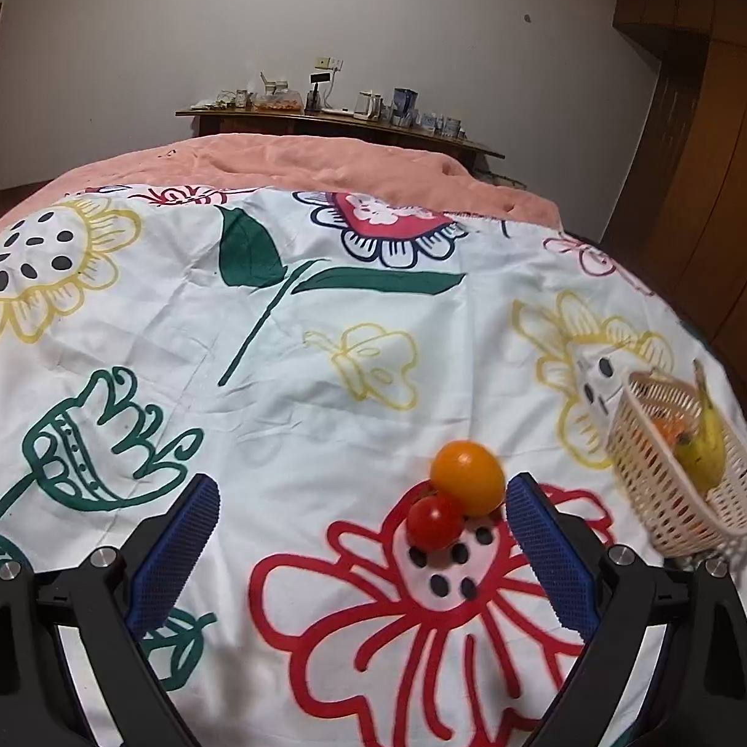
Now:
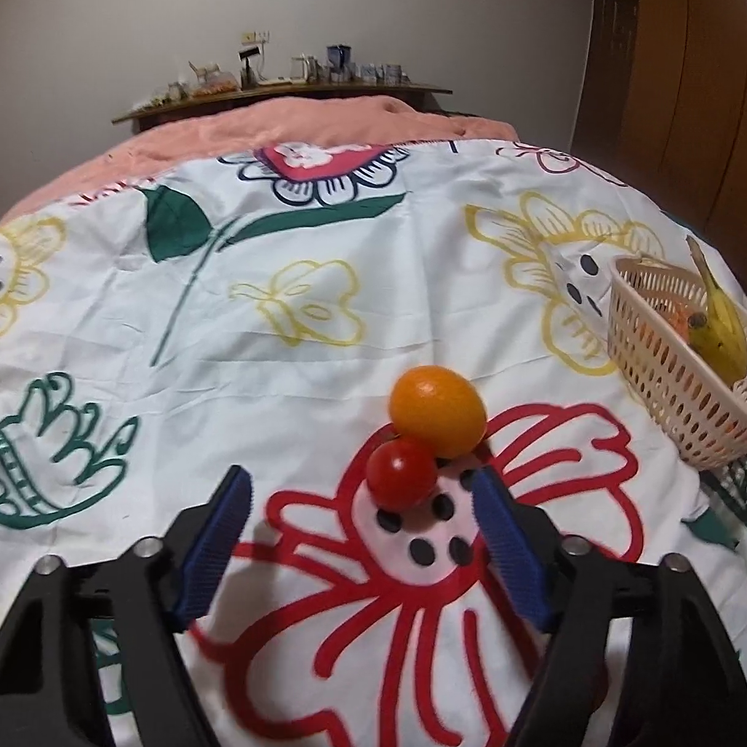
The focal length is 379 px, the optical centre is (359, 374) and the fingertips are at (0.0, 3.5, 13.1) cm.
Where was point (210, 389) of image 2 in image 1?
[284, 424]
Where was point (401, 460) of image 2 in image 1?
[438, 512]
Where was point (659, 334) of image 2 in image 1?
[652, 442]
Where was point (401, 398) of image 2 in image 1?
[443, 464]
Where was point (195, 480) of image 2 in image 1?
[264, 501]
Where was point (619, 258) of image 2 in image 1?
[633, 370]
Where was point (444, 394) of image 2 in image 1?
[477, 466]
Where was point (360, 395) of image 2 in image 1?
[406, 453]
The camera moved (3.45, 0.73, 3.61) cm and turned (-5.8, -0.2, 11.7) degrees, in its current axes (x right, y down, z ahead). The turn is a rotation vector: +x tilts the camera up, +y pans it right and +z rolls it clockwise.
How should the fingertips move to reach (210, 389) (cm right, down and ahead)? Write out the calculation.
In image 1: (284, 424)
Lens distortion: too large to triangulate
Depth ≈ 16.5 cm
Right of the camera ≈ -6.8 cm
Down from the camera ≈ 0.7 cm
From the fingertips = (right, down, depth) - fingertips = (-6.8, 0.7, 16.5) - (0.0, 3.5, 13.1) = (-6.8, -2.8, 3.4) cm
Between the fingers? no
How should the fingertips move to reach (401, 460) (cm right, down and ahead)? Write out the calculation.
In image 1: (438, 512)
Lens distortion: too large to triangulate
Depth ≈ 14.4 cm
Right of the camera ≈ 1.7 cm
Down from the camera ≈ 3.4 cm
From the fingertips = (right, down, depth) - fingertips = (1.7, 3.4, 14.4) - (0.0, 3.5, 13.1) = (1.7, -0.1, 1.3) cm
Between the fingers? maybe
